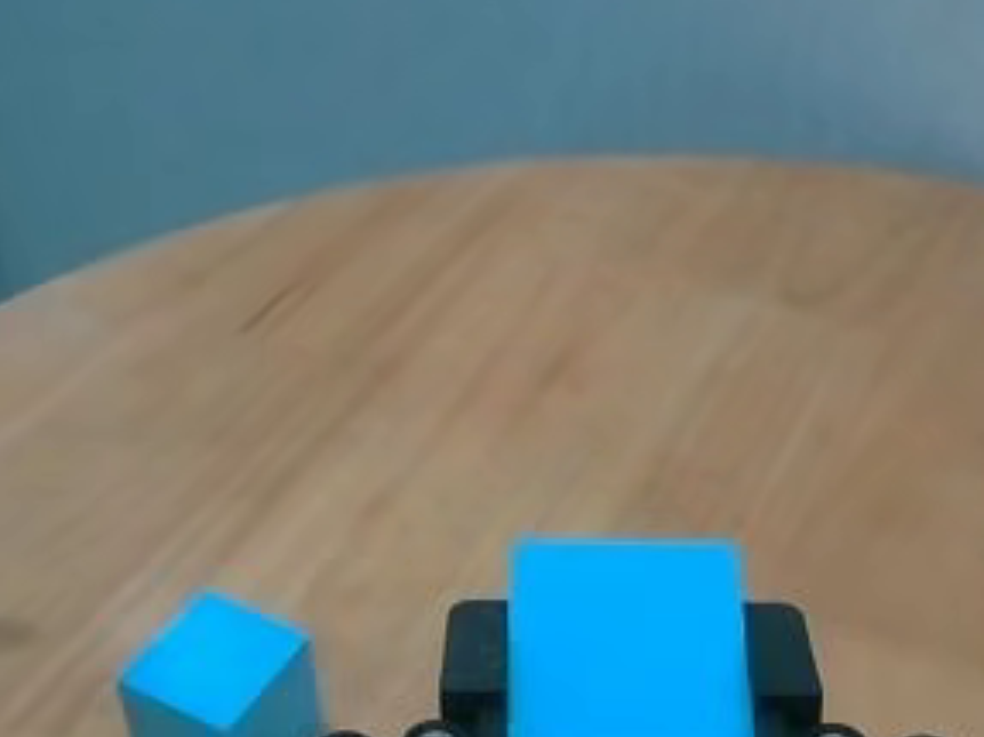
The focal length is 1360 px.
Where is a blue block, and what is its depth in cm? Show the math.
Position in the image: (629, 714)
Endpoints: (509, 694), (749, 694)
Size in the image = 749 - 509 = 240 px
Physical size ≈ 2.7 cm
Distance from the camera = focal length · physical size / size in the image = 1360 · 2.7 / 240 = 15.3 cm
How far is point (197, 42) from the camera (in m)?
0.843
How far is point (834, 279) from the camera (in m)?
0.468
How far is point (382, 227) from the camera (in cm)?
50.0
